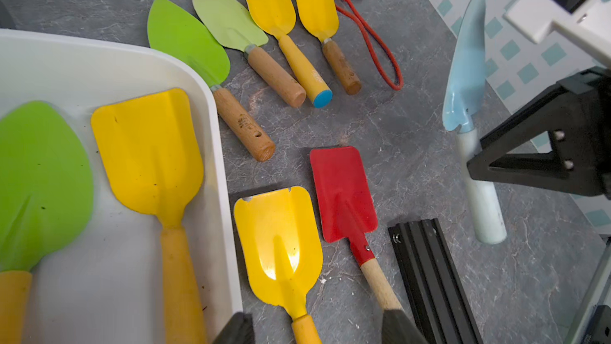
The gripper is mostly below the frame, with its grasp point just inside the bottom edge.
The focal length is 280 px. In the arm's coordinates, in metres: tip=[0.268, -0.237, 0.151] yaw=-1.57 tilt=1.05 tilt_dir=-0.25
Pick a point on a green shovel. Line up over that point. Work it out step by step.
Green shovel: pixel (19, 189)
Where the gripper would land: (241, 337)
Offset right in the image ≈ -0.156 m
Offset up in the image ≈ 0.077 m
Image right, in the arm's axes = (cos(yaw), sin(yaw)) = (cos(-1.57), sin(-1.57)) = (0.001, -1.000)
Image up, in the arm's axes = (-sin(yaw), cos(yaw)) = (1.000, 0.001)
Move = offset right × image right + offset up × image up = -0.156 × (0.001, -1.000) + 0.077 × (1.000, 0.001) = (0.077, 0.156) m
New position = tip + move = (0.268, -0.237) + (0.077, 0.156) = (0.345, -0.081) m
Length of the move = √(0.077² + 0.156²) = 0.174 m
Lined up to begin with (within 0.02 m)? 0.174 ≥ 0.02, so no
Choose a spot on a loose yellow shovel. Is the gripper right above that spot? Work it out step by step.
Loose yellow shovel: pixel (279, 241)
Where the gripper would land: (241, 337)
Offset right in the image ≈ 0.021 m
Offset up in the image ≈ 0.067 m
Image right, in the arm's axes = (cos(yaw), sin(yaw)) = (cos(-1.57), sin(-1.57)) = (0.001, -1.000)
Image up, in the arm's axes = (-sin(yaw), cos(yaw)) = (1.000, 0.001)
Move = offset right × image right + offset up × image up = 0.021 × (0.001, -1.000) + 0.067 × (1.000, 0.001) = (0.067, -0.021) m
New position = tip + move = (0.268, -0.237) + (0.067, -0.021) = (0.335, -0.258) m
Length of the move = √(0.067² + (-0.021)²) = 0.070 m
Lined up (within 0.02 m)? 0.070 ≥ 0.02, so no
